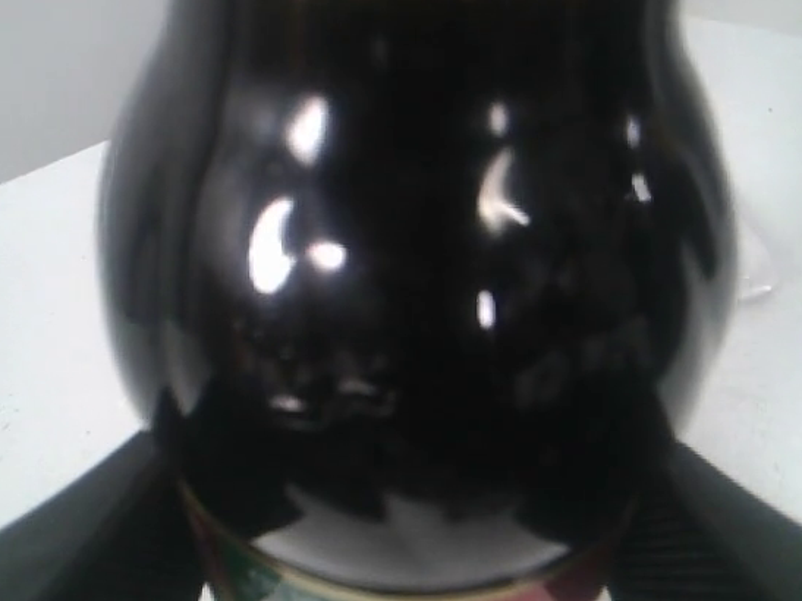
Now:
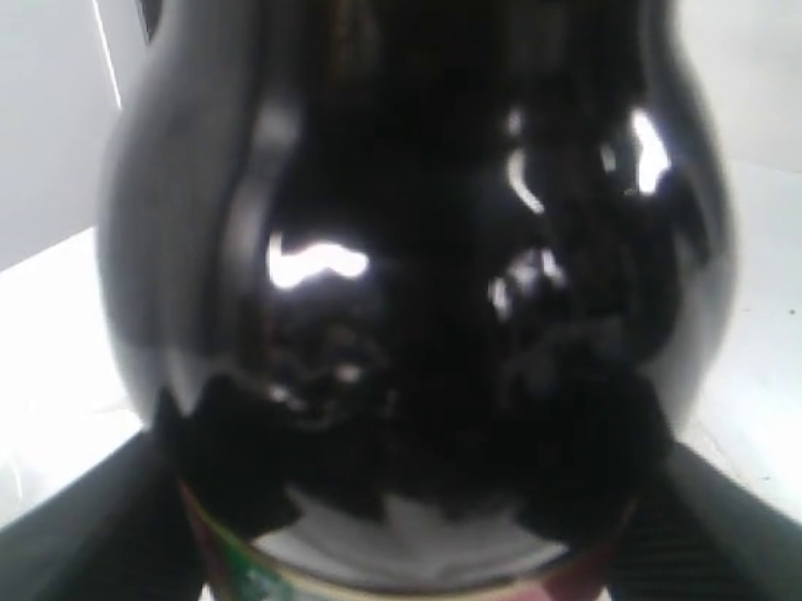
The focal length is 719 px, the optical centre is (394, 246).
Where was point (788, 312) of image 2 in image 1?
[768, 110]
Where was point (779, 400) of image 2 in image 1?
[742, 148]
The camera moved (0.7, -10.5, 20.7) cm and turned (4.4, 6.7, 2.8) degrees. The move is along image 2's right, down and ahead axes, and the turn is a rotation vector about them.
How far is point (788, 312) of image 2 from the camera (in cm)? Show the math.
In image 1: (768, 110)
Lens distortion: small
Without the rotation = (768, 110) rotated by (-4.4, -6.7, -2.8) degrees = (658, 157)
Shift in y = 157 - 312 = -155 px
Pixels from centre = 157 - 246 = -89 px
Depth = (focal length · move down - pixels from centre · move ahead) / shift = (719 · (-10.5) - (-89) · 20.7) / (-155) = (-7549.5 - (-1842.3)) / (-155) = -5707.2 / (-155) = 36.8 cm
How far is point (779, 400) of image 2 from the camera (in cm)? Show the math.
In image 1: (742, 148)
Lens distortion: small
Without the rotation = (742, 148) rotated by (-4.4, -6.7, -2.8) degrees = (638, 193)
Shift in y = 193 - 400 = -207 px
Pixels from centre = 193 - 246 = -53 px
Depth = (focal length · move down - pixels from centre · move ahead) / shift = (719 · (-10.5) - (-53) · 20.7) / (-207) = (-7549.5 - (-1097.1)) / (-207) = -6452.4 / (-207) = 31.2 cm
